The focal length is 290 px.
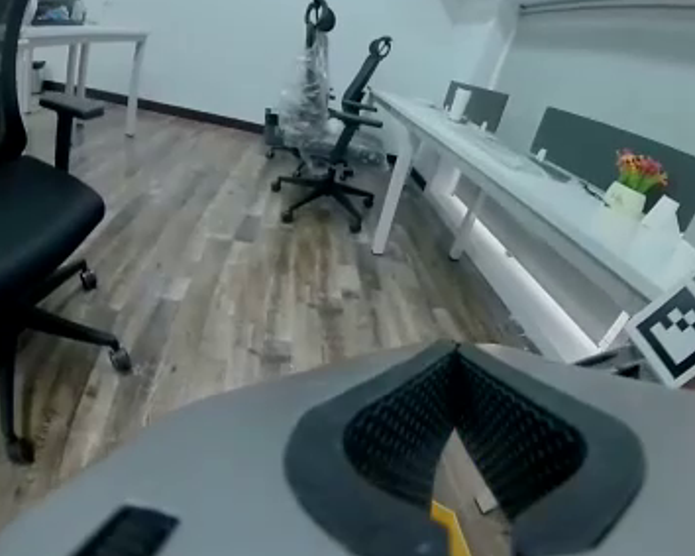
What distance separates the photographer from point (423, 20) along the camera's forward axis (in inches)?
80.83

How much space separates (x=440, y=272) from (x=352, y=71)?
2.07 m

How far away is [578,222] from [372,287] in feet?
3.38

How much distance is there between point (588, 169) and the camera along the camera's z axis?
793 mm

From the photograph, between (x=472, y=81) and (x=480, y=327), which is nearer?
(x=480, y=327)

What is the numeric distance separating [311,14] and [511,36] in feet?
5.05

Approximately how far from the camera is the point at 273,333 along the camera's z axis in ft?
3.58

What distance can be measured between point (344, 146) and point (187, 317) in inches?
39.35

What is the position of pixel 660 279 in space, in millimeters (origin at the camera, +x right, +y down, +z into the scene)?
(421, 34, 270)

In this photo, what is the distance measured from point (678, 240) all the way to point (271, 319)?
132.0 cm

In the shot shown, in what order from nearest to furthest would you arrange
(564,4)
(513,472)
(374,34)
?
1. (513,472)
2. (564,4)
3. (374,34)

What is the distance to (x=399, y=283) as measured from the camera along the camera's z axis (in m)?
1.44

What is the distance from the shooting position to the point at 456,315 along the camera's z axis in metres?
1.32

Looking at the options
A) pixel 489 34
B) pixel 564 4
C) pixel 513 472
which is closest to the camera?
pixel 513 472

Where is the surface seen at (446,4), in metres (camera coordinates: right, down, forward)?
(0.756, -2.565, 1.949)

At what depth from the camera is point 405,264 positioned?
157.3 cm

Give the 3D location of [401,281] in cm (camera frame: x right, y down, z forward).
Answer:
(25.6, 2.3, 145.6)

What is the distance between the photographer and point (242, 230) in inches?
59.31

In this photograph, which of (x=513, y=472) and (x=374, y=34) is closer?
(x=513, y=472)

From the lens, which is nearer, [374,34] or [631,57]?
[631,57]

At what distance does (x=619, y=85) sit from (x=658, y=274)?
4.278 ft

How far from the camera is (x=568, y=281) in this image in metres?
1.24

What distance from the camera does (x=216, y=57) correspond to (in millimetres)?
2240
